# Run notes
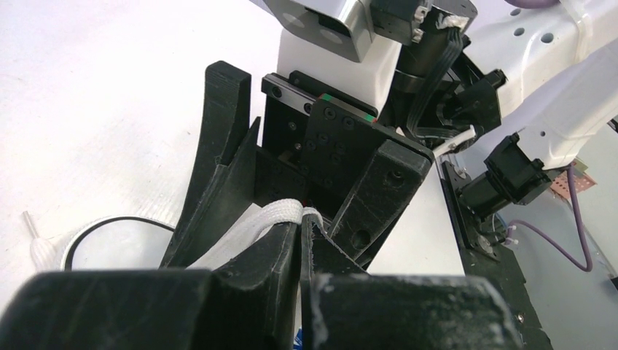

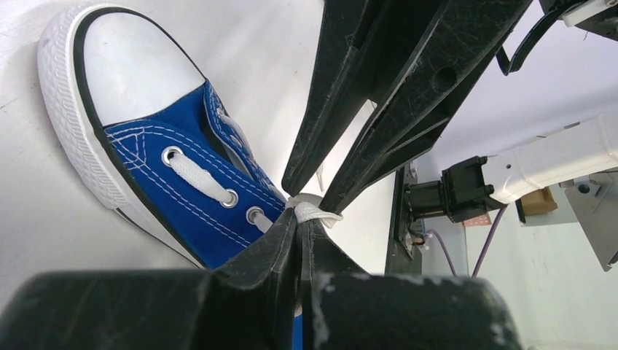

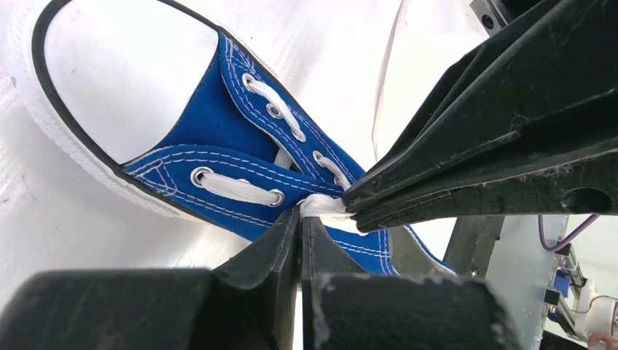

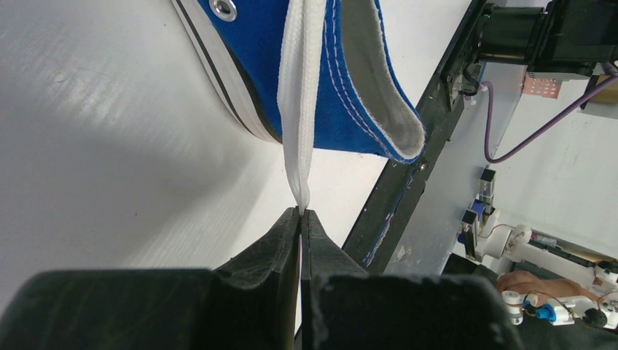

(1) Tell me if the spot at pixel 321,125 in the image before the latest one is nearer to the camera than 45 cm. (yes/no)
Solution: yes
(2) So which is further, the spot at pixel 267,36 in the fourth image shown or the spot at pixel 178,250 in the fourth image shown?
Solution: the spot at pixel 178,250 in the fourth image shown
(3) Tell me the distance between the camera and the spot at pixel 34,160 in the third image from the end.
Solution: 13.7 cm
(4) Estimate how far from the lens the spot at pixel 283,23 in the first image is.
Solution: 13.9 cm
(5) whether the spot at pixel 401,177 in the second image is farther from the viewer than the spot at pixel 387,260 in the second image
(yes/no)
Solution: yes
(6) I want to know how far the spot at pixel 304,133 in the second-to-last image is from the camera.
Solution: 15.6 cm
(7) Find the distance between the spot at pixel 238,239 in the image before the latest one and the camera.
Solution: 18.9 cm
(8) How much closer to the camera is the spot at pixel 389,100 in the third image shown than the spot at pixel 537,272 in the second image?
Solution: 192.5 cm
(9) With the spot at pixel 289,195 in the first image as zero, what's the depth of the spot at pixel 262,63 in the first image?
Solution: 27.8 cm
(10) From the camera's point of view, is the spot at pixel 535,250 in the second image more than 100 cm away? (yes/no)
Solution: yes
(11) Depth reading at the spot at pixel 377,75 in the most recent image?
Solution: 11.8 cm
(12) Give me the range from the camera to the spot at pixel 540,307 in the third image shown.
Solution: 69.1 cm
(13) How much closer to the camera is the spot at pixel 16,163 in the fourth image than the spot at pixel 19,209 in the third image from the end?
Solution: 3.2 cm
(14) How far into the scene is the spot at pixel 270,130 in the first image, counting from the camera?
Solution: 18.2 cm
